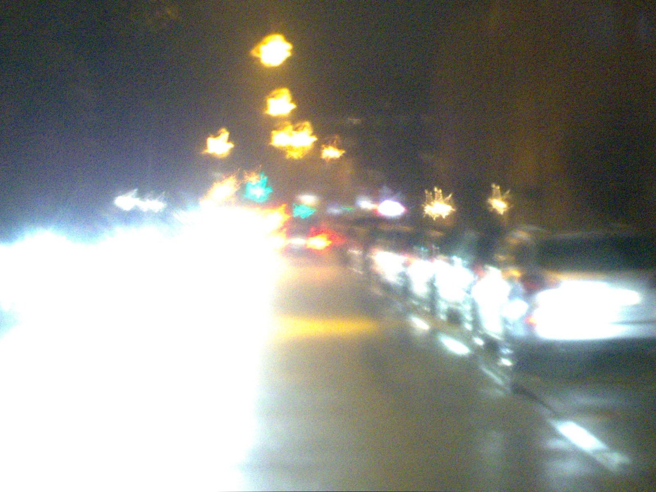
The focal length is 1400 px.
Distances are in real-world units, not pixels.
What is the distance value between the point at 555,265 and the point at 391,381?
6.36ft

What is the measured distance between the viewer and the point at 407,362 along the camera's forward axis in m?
15.7

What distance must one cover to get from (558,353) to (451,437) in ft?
12.9

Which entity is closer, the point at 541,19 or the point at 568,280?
the point at 568,280

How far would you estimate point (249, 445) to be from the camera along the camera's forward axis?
32.1ft

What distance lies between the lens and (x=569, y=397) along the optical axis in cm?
1318

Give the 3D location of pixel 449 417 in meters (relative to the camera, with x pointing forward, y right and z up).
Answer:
(11.06, 0.96, -1.34)

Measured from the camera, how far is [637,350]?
13.5 metres

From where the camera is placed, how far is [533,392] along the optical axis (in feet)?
44.1

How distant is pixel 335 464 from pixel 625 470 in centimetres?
548

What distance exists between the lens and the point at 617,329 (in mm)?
13470

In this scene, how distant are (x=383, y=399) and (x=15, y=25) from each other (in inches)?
839

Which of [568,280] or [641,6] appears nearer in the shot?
[568,280]

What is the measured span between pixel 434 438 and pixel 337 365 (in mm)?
5754

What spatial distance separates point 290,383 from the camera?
13.3 m

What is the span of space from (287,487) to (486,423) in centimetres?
307

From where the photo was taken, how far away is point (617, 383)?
13.4 meters

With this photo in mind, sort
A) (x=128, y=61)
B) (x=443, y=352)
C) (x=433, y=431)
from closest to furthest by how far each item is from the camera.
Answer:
(x=433, y=431)
(x=443, y=352)
(x=128, y=61)

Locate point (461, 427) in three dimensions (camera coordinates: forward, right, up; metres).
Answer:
(10.48, 1.00, -1.34)

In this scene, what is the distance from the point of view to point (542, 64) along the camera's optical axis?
66.8 m

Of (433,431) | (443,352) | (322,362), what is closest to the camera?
(433,431)

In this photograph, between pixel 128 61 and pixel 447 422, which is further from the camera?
pixel 128 61

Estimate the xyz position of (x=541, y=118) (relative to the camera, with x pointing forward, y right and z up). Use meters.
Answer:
(66.97, 10.20, 6.05)
